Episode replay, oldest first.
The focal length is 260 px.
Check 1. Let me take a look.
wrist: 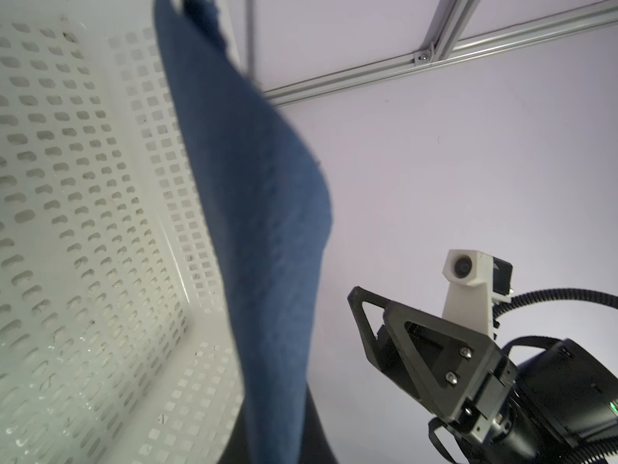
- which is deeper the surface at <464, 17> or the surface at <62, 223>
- The surface at <464, 17>
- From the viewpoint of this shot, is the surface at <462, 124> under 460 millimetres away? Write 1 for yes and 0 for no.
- 0
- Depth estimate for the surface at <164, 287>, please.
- 245 millimetres
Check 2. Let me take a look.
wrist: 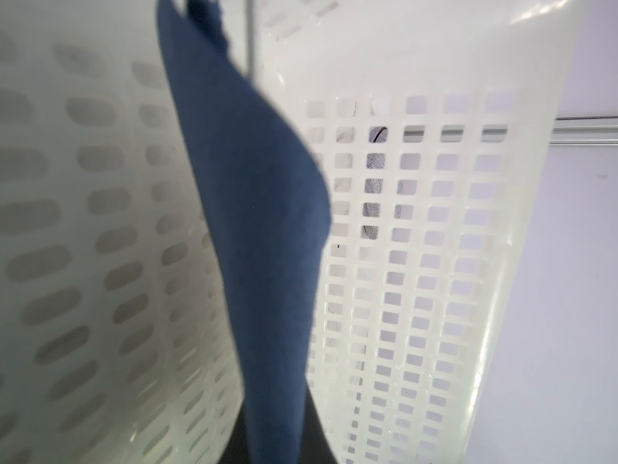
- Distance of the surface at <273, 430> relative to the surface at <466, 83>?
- 125 millimetres
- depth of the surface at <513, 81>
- 100 millimetres
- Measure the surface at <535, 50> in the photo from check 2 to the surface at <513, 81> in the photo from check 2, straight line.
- 9 millimetres
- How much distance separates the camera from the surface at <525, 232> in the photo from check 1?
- 582 millimetres
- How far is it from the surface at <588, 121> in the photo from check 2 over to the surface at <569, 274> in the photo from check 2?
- 215 millimetres
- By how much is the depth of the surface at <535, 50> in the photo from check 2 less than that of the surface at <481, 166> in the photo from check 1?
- 496 millimetres
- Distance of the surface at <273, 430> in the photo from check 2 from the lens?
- 62 millimetres
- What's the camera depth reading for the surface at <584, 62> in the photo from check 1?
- 549 millimetres
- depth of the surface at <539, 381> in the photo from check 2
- 463 millimetres
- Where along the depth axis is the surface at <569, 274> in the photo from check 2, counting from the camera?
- 454 millimetres
